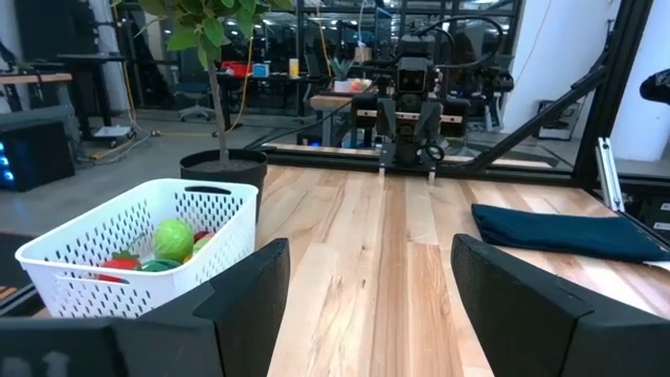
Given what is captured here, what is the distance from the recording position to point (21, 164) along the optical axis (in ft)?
8.733

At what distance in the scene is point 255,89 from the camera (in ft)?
14.850

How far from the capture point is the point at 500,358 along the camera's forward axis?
80 millimetres

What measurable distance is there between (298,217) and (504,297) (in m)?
0.483

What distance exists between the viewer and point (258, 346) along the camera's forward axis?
0.077 m

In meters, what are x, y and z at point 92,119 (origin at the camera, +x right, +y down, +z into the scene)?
(-2.984, -0.873, 4.072)

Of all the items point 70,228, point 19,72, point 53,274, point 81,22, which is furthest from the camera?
point 81,22

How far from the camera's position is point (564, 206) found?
622 millimetres

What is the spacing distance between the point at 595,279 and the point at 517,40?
4704 mm

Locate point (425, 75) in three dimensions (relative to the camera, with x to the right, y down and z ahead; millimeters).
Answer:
(138, -184, 537)

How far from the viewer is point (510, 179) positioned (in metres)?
0.734

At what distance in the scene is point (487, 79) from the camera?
79.12 inches

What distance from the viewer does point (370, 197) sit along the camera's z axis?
2.085ft

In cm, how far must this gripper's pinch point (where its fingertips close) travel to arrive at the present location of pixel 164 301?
21.6

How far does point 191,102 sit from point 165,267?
17.976ft

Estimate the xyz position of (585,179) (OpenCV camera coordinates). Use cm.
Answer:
(51.8, -2.6, 70.3)

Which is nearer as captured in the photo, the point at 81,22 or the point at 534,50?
the point at 81,22

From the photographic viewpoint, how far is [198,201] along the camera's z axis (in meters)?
0.431

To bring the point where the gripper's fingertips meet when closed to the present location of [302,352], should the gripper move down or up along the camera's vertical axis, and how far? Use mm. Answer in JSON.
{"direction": "down", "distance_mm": 123}

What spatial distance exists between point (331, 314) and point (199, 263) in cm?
14.1

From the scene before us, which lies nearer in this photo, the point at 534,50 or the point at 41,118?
the point at 41,118

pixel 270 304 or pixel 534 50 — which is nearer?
pixel 270 304

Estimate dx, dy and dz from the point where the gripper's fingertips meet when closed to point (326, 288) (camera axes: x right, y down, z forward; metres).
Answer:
(-0.024, 0.090, 0.273)

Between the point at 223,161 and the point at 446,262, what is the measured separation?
336mm

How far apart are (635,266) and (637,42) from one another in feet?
1.415

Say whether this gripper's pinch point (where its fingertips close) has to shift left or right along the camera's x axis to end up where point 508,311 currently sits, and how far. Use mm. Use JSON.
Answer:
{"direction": "right", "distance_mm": 28}

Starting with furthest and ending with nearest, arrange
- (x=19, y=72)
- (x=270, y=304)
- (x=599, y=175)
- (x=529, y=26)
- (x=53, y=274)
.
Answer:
(x=529, y=26)
(x=19, y=72)
(x=599, y=175)
(x=53, y=274)
(x=270, y=304)
